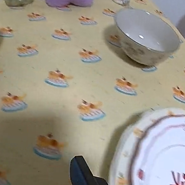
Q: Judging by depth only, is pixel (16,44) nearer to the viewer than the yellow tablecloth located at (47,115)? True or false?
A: false
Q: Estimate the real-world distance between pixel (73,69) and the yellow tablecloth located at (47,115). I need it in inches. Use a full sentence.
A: Between pixel (73,69) and the yellow tablecloth located at (47,115), the distance is 4.0 in.
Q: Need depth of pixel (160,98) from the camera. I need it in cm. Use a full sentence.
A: Pixel (160,98) has a depth from the camera of 33.2 cm.
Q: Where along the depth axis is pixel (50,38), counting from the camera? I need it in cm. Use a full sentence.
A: Pixel (50,38) sits 37.4 cm from the camera.
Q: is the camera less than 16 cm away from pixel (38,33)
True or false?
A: false
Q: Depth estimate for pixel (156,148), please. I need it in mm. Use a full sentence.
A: The camera sees pixel (156,148) at a depth of 232 mm.
